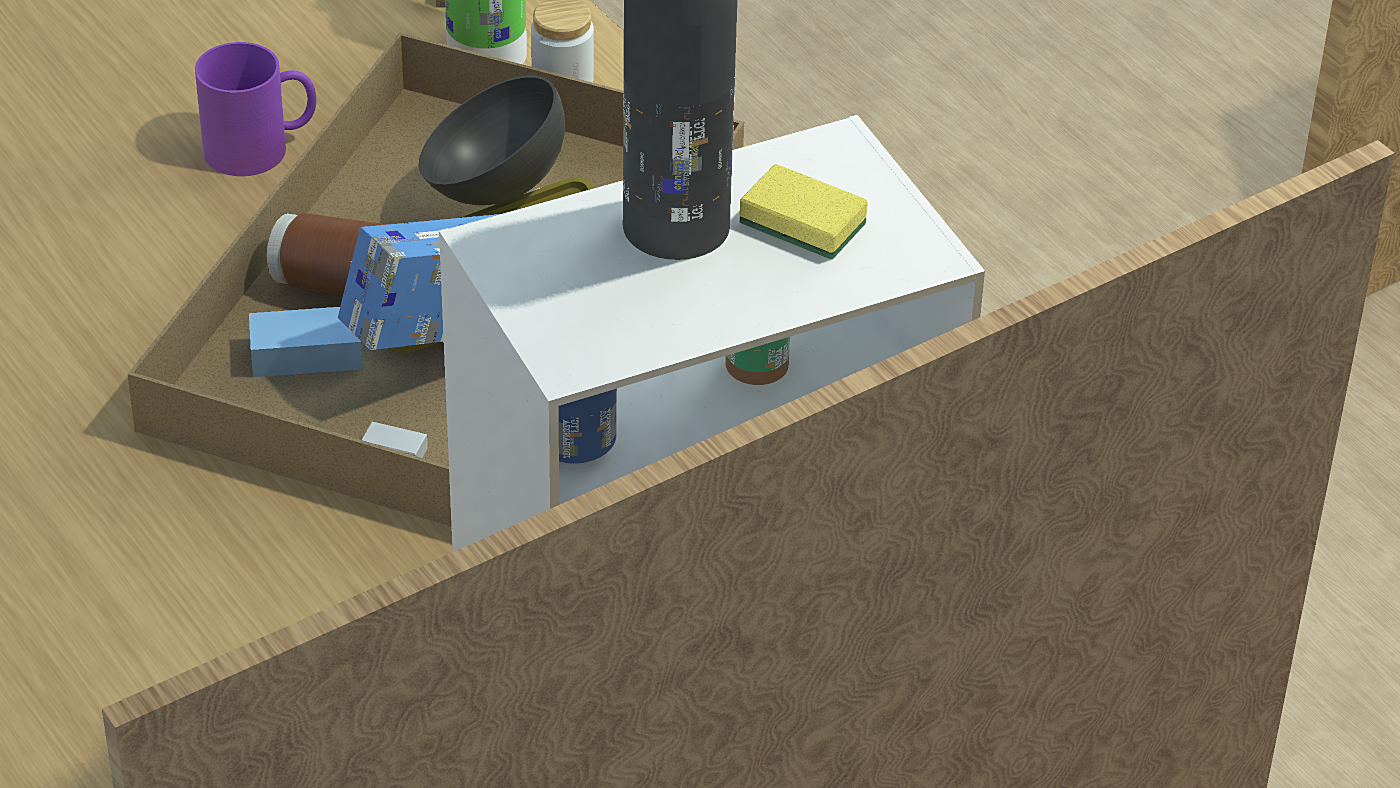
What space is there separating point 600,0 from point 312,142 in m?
1.608

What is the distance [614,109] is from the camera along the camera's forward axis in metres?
3.565

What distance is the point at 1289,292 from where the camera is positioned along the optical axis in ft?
8.962

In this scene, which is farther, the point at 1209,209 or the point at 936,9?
the point at 936,9

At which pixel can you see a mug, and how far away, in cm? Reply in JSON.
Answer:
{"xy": [245, 108], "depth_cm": 349.0}

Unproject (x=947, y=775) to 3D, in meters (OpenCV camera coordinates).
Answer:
(0.212, 0.326, 2.866)

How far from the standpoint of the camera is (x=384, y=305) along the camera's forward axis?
318.4cm

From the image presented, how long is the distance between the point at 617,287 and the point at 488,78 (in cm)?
96.7

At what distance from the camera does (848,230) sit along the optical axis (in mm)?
2722

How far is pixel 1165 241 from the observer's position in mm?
2612

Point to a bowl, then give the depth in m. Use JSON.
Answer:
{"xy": [496, 142], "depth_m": 3.492}

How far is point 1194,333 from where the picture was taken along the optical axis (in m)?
2.686

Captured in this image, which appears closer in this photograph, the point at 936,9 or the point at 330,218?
the point at 330,218

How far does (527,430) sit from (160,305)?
0.848 metres

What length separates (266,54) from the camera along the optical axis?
3.533 m

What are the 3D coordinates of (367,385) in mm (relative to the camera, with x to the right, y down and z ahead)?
(-328, -8, 3304)

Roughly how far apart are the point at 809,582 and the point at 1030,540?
237 mm

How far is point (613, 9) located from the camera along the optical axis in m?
5.010

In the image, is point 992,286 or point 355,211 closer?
point 355,211
